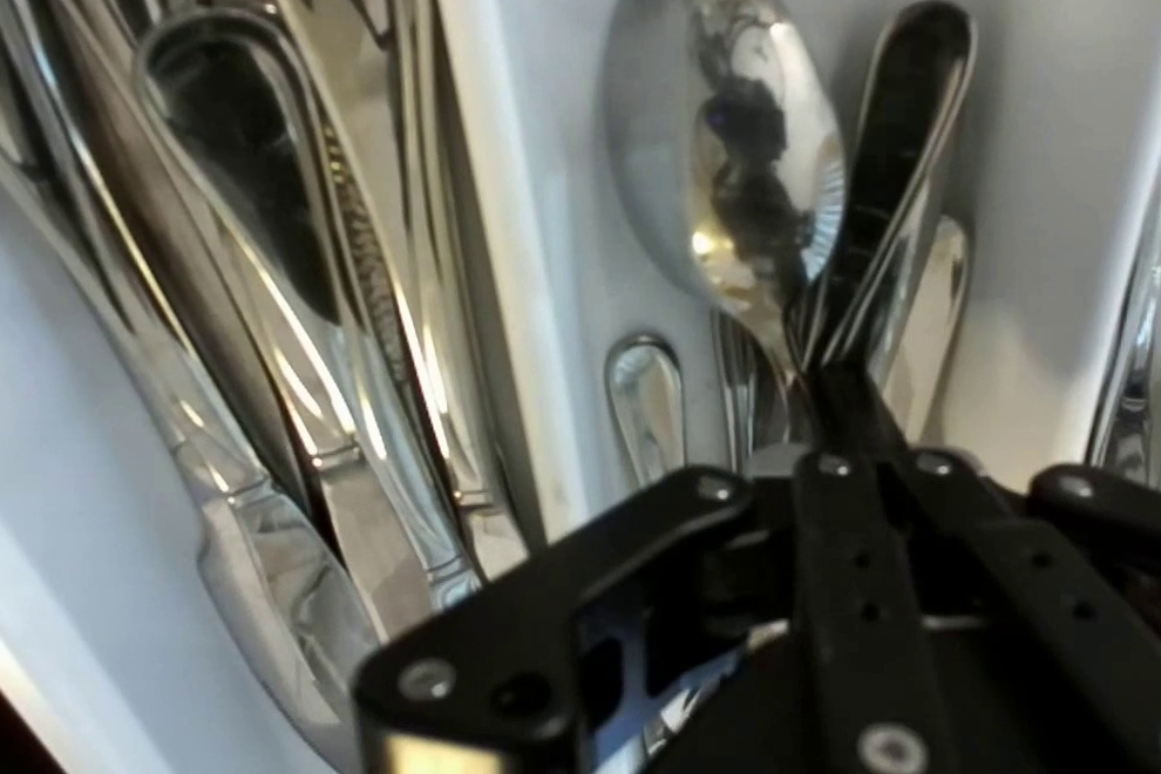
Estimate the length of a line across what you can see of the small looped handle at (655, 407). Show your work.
Real size ≈ 1.5 cm
Edges: (613, 412), (683, 405)
Apparent size = √((683 - 613)² + (412 - 405)²) = 70 px
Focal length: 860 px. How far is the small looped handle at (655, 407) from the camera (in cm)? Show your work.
Distance = focal length × real size / apparent size = 860 × 1.5 / 70 = 18.4 cm
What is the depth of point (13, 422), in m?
0.133
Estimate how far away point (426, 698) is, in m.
0.083
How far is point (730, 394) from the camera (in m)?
0.176
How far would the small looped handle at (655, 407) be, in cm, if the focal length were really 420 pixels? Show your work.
Distance = focal length × real size / apparent size = 420 × 1.5 / 70 = 9.0 cm
